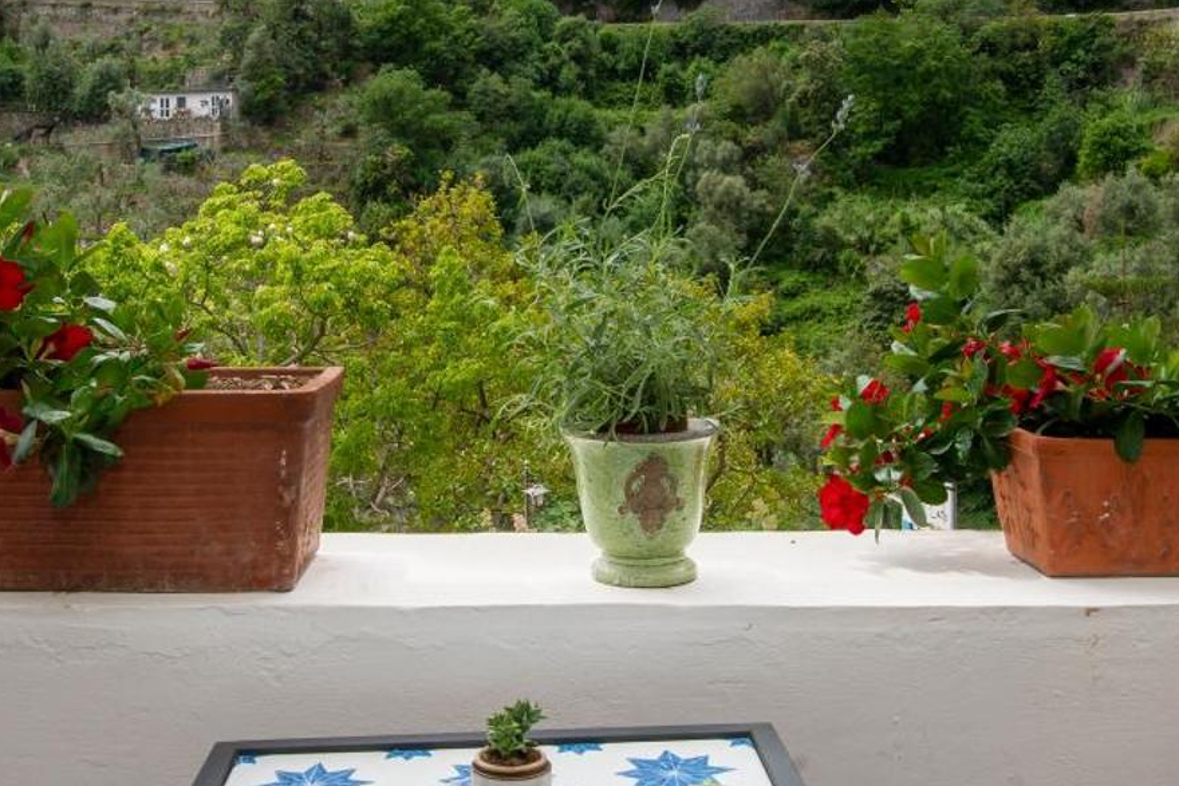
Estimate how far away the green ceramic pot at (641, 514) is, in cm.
130.5
